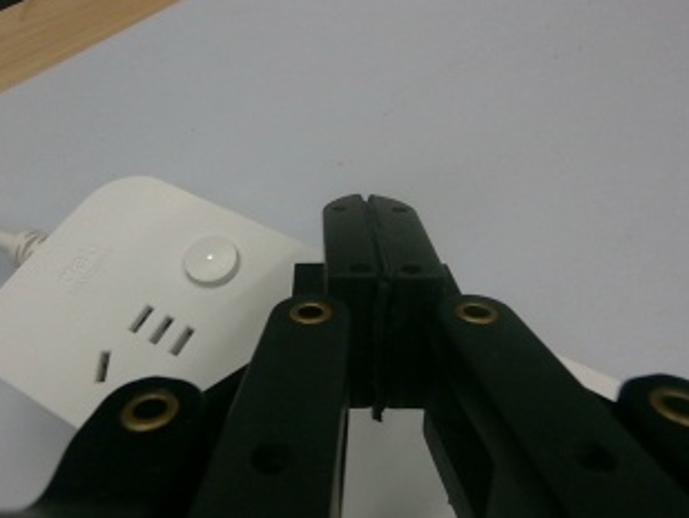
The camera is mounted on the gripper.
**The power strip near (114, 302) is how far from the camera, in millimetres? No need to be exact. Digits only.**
123

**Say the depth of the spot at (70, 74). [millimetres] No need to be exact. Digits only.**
217

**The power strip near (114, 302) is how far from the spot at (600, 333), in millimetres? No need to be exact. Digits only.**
145

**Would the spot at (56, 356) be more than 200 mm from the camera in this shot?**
No.

